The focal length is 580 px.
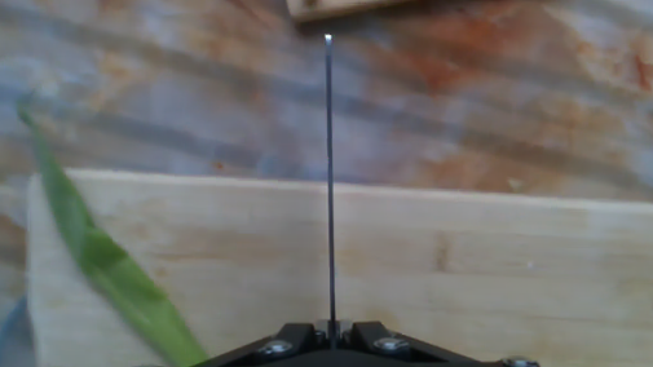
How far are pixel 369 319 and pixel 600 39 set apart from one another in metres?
0.18

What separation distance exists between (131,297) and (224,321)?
1.81 inches

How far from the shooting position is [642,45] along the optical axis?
0.29 metres

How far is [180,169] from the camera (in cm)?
30.0

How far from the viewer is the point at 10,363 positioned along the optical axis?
0.31 metres

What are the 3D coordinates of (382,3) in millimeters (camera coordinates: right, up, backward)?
(27, 87, -279)

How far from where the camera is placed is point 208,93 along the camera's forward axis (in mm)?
296

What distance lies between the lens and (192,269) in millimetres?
288

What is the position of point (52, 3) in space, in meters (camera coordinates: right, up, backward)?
(-0.135, 0.089, -0.292)

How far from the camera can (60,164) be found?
29.4cm

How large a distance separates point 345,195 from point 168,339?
0.11m

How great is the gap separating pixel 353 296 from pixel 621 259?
13.2cm

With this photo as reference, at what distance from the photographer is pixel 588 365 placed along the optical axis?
0.29m

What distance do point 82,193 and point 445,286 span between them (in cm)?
18.2

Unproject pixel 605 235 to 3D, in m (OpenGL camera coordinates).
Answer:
(0.136, -0.026, -0.283)

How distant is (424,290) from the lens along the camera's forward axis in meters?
0.29

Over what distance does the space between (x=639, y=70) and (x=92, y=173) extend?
0.28 m

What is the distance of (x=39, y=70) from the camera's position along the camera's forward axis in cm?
29.6
